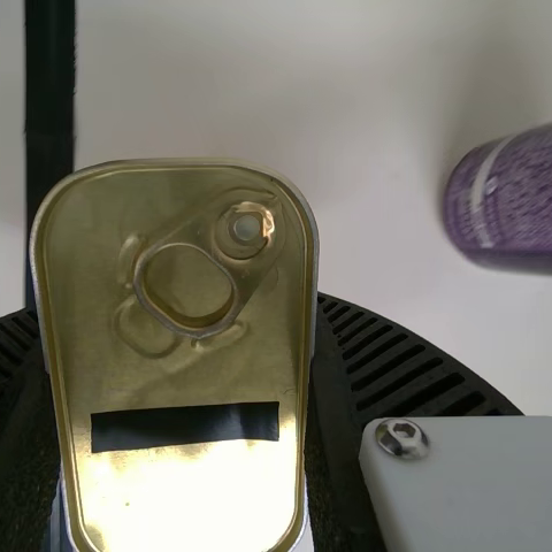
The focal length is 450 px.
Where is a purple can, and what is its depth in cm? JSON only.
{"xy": [527, 202], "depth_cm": 14.7}
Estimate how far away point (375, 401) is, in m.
0.078
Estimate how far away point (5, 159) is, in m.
0.173
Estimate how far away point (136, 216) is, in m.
0.083
